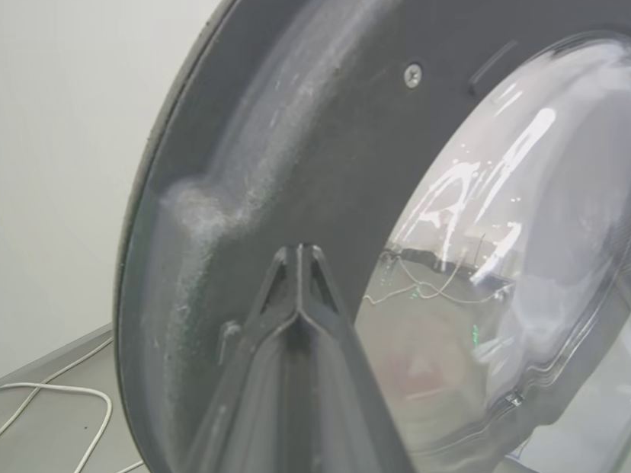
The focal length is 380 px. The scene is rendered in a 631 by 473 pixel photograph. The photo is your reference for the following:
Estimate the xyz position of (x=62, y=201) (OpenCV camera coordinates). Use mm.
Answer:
(-457, -63, 662)

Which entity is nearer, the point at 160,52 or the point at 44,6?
the point at 44,6

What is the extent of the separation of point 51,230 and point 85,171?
12.6 cm

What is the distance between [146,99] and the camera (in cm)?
69.2

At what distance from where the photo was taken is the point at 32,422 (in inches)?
28.09

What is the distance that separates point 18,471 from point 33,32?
0.739 m

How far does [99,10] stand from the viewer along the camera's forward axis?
59.3cm

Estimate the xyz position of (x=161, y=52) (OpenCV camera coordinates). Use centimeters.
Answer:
(-28.3, -33.9, 67.8)

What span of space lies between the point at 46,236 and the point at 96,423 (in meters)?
0.369

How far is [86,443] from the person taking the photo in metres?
0.665

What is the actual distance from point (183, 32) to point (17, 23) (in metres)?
0.258

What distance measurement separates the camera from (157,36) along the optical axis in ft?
2.159

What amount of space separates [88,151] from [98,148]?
20mm

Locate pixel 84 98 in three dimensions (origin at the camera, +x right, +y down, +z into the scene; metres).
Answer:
(-0.397, -0.238, 0.629)

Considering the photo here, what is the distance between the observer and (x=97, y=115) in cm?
64.9

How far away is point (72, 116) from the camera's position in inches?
24.63

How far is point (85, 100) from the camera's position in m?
0.630

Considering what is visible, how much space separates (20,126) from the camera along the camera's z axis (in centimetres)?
57.5

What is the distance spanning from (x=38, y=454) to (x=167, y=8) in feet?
2.743
